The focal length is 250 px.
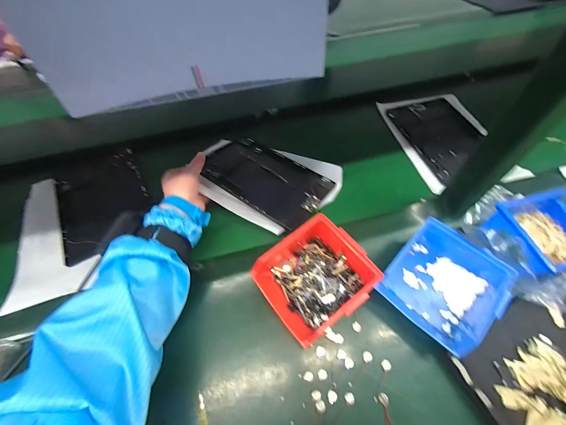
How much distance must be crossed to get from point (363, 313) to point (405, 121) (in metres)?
0.441

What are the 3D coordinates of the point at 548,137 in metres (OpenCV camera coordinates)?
(0.547, -0.154, 0.521)

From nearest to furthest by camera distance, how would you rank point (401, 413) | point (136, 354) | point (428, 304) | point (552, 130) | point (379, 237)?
1. point (136, 354)
2. point (401, 413)
3. point (428, 304)
4. point (379, 237)
5. point (552, 130)

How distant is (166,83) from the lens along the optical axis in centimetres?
66.9

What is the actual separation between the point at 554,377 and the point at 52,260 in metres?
0.728

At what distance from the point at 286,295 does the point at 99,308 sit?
0.219 metres

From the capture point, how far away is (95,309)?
0.841 feet

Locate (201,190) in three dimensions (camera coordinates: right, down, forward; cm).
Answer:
(-13.1, -3.5, 40.6)

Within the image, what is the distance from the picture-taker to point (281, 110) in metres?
0.598

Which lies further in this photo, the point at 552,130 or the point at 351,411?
the point at 552,130

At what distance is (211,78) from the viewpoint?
735 mm

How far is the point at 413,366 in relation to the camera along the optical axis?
1.057 feet

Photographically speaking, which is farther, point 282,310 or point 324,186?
point 324,186

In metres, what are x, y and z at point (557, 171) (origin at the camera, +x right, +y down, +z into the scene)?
(0.506, -0.076, 0.466)

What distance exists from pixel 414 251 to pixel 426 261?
22 mm

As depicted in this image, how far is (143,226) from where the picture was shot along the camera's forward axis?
1.109ft

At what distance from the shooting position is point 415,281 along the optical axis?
1.239 feet

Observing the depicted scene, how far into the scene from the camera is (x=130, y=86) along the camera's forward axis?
59.5 cm

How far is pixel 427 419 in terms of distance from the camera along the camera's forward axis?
0.294 metres

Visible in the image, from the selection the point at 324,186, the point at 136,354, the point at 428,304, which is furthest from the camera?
the point at 324,186

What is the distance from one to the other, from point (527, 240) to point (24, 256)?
0.764 meters

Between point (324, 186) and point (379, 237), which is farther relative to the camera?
point (324, 186)

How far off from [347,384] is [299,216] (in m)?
0.237
